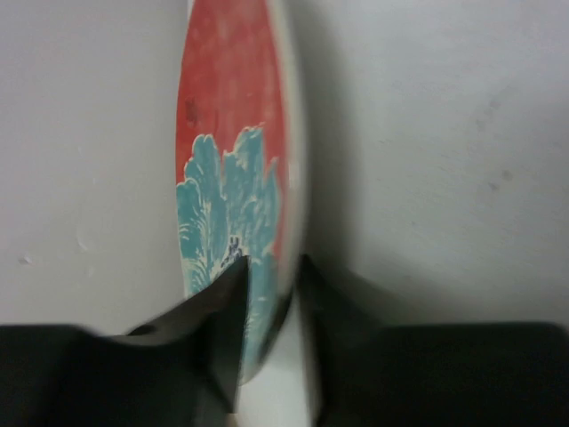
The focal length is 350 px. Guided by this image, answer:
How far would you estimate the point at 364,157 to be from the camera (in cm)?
11.4

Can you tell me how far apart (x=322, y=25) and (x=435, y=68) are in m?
0.063

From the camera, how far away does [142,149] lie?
41.0 centimetres

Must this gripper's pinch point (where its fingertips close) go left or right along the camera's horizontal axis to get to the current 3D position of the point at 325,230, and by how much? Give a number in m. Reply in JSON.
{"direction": "right", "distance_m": 0.021}

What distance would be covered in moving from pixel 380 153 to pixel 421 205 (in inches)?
0.88

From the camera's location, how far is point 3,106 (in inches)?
13.59

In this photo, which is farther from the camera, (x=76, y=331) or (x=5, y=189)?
(x=5, y=189)

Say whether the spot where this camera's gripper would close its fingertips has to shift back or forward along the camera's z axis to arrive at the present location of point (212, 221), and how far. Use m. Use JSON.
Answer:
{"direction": "forward", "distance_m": 0.059}

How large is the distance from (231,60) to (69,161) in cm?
30.8

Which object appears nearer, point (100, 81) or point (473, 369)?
point (473, 369)

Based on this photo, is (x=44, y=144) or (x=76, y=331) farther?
(x=44, y=144)

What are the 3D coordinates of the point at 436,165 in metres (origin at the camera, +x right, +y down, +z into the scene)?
(0.038, -0.013, 0.088)

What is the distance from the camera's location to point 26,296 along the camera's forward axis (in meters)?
0.427

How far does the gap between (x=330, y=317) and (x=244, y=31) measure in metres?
0.128

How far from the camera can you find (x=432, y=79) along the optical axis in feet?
0.287

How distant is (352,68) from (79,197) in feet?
1.283

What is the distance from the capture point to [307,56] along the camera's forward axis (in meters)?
0.144

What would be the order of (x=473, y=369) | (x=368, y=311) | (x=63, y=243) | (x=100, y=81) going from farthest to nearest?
(x=63, y=243)
(x=100, y=81)
(x=368, y=311)
(x=473, y=369)

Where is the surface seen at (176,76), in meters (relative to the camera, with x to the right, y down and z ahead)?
(-0.123, -0.157, 0.392)

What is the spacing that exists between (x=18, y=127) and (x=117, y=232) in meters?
0.152

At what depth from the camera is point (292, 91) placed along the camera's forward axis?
130 millimetres

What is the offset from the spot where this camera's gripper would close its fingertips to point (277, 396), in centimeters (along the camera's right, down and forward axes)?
(0.0, 8.1, 4.6)

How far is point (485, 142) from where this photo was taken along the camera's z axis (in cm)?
7.5

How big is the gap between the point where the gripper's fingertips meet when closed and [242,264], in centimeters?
2.3

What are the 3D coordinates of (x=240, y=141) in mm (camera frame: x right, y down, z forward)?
(-21, -35, 165)

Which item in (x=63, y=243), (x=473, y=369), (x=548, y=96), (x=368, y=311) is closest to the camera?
(x=473, y=369)

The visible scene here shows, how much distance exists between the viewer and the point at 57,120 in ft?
1.204
